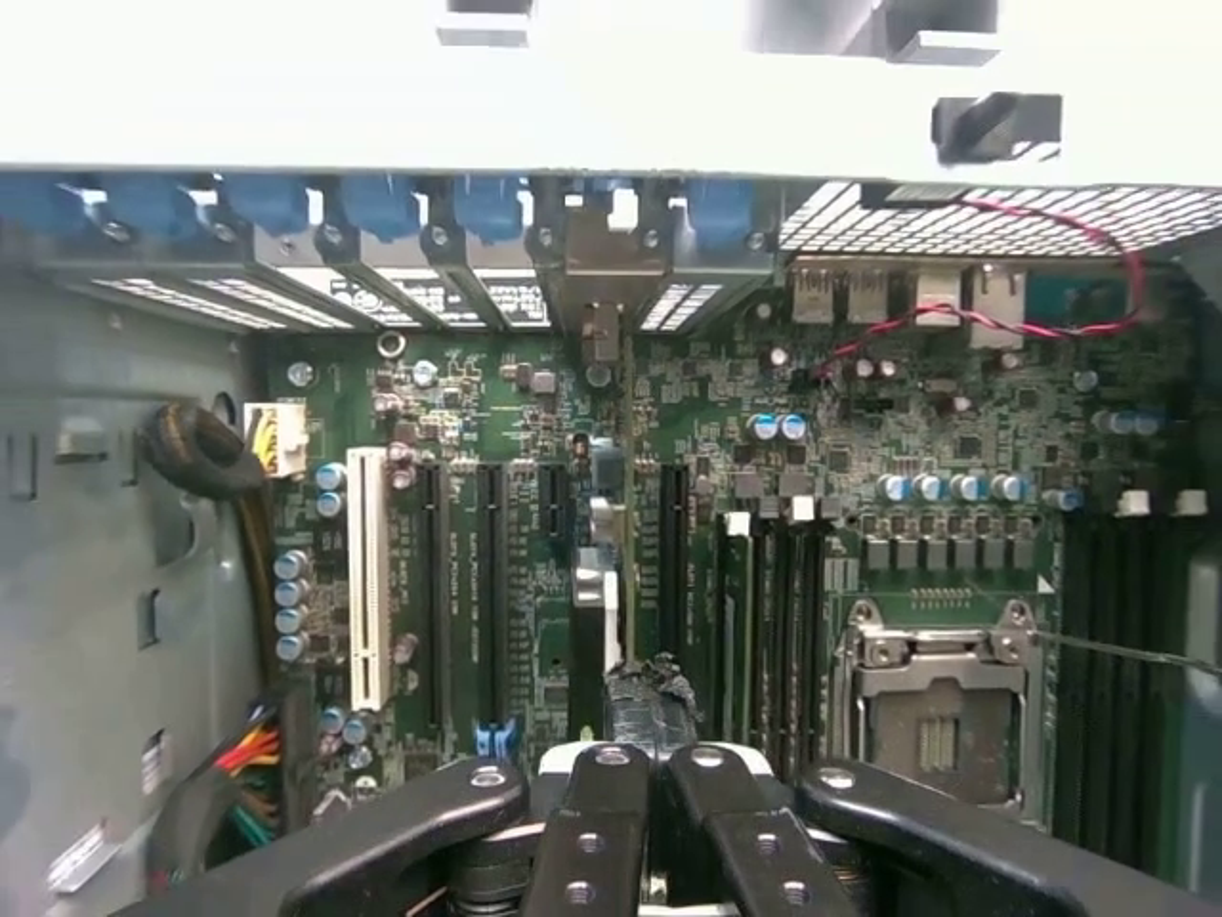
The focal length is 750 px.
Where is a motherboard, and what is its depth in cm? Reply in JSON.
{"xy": [783, 511], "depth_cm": 24.8}
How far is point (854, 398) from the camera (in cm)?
25.8
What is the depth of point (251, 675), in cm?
25.0
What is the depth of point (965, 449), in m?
0.261
